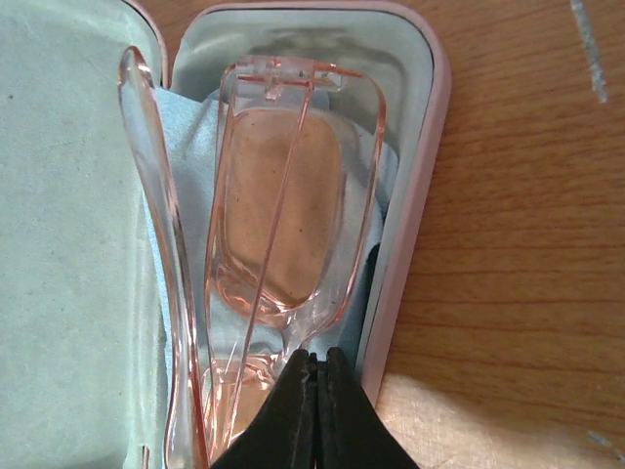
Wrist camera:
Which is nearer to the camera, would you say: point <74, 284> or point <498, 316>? point <498, 316>
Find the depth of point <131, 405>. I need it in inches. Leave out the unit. 5.1
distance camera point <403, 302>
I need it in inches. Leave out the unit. 3.7
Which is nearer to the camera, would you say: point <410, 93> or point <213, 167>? point <410, 93>
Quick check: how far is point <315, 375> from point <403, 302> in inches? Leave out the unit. 1.2
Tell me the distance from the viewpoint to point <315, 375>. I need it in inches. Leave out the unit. 3.1
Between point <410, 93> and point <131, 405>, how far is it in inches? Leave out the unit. 5.1
